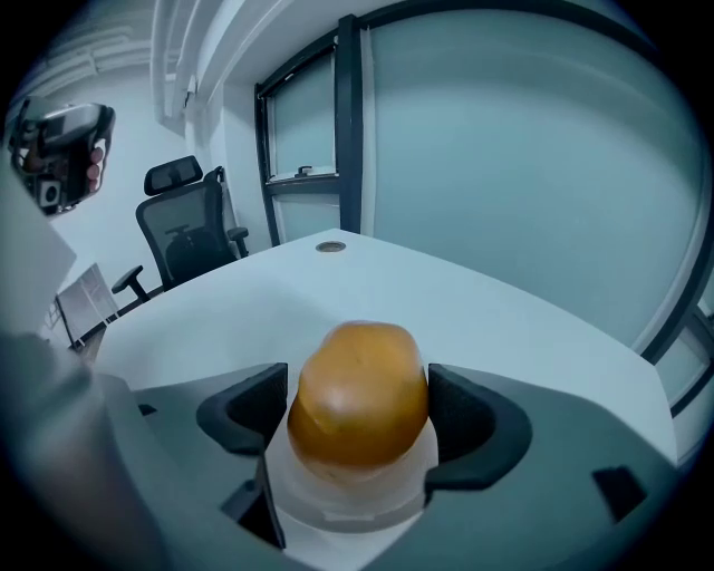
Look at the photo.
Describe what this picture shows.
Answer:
A gripper's dark jaws are on either side of a rounded orange-brown item above a white table, with windows and other furniture behind.
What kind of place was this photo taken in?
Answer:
It looks like an office room with white walls and large windows.
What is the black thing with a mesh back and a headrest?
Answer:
An office chair
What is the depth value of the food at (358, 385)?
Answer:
It's about 0.060 m away.
